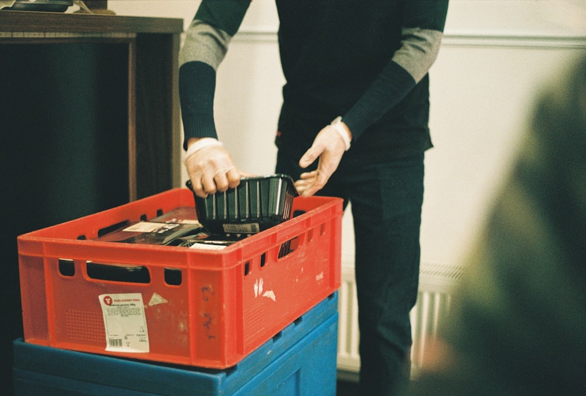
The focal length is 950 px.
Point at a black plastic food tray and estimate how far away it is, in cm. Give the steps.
Pixel: (248, 205)
Opposite edges: (197, 217), (297, 193)
Size in pixels = √((297 − 197)² + (217 − 193)²) = 103 px
Real size ≈ 20.8 cm
Distance = focal length × real size / size in pixels = 950 × 20.8 / 103 = 191.8 cm
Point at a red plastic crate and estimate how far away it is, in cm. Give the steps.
Pixel: (184, 301)
Opposite edges: (22, 294), (339, 270)
Size in pixels = √((339 − 22)² + (294 − 270)²) = 318 px
Real size ≈ 58.8 cm
Distance = focal length × real size / size in pixels = 950 × 58.8 / 318 = 175.7 cm
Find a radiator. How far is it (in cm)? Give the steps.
Pixel: (419, 314)
Opposite edges: (339, 340), (462, 275)
Size in pixels = √((462 − 339)² + (340 − 275)²) = 139 px
Real size ≈ 38.7 cm
Distance = focal length × real size / size in pixels = 950 × 38.7 / 139 = 264.5 cm
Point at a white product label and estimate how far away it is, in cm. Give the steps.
Pixel: (125, 322)
Opposite edges: (116, 294), (133, 351)
Size in pixels = √((133 − 116)² + (351 − 294)²) = 59 px
Real size ≈ 10.9 cm
Distance = focal length × real size / size in pixels = 950 × 10.9 / 59 = 175.5 cm
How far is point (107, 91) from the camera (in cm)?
239.1
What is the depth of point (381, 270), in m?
2.132
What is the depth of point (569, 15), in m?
2.408
